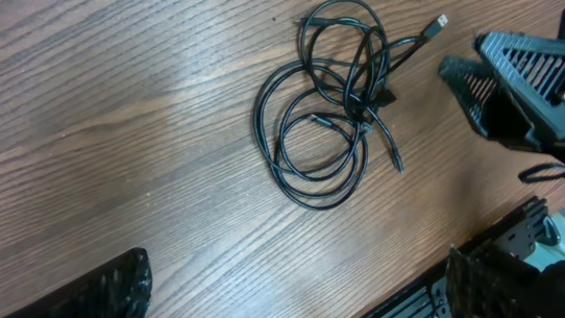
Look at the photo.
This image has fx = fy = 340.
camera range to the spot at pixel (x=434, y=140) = 43.7 cm.
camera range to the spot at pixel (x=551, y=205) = 54.8 cm.
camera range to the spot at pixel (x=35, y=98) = 29.3 cm.
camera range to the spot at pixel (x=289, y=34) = 34.7 cm.
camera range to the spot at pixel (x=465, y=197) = 47.8 cm.
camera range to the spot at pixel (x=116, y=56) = 30.4 cm.
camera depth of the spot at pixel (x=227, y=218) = 37.0 cm.
